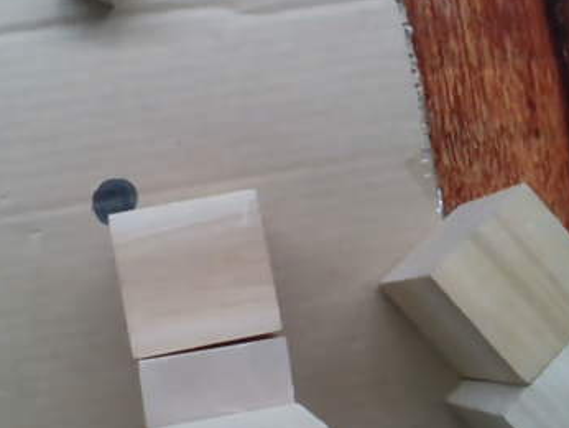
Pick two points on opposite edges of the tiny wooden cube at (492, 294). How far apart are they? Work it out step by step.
Physical span ≈ 7.7 cm
Endpoints: (437, 348), (563, 227)
Span in pixels = √((563 − 437)² + (348 − 227)²) = 175 px
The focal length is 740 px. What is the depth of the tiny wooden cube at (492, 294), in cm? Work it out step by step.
Depth = focal length × physical span ÷ span in pixels = 740 × 7.7 ÷ 175 = 32.6 cm
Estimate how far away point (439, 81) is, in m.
0.374
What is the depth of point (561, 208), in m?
0.372
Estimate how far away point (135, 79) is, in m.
0.359
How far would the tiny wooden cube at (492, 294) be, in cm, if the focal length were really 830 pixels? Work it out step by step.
Depth = focal length × physical span ÷ span in pixels = 830 × 7.7 ÷ 175 = 36.5 cm
